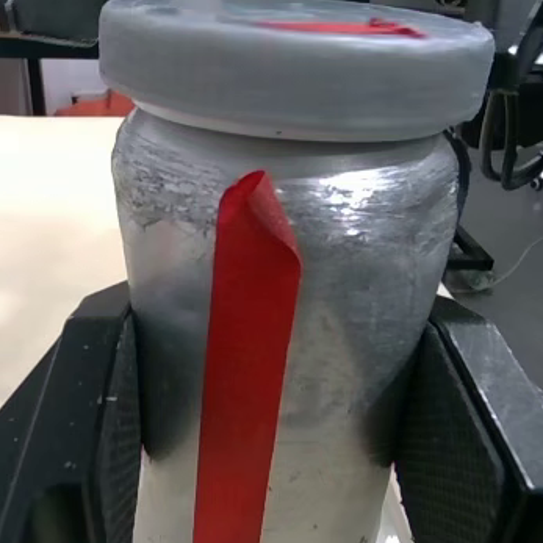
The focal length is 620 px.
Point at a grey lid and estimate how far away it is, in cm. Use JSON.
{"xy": [210, 60], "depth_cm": 6.3}
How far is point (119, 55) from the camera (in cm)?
7.0
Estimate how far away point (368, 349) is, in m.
0.072
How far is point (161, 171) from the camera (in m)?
0.070
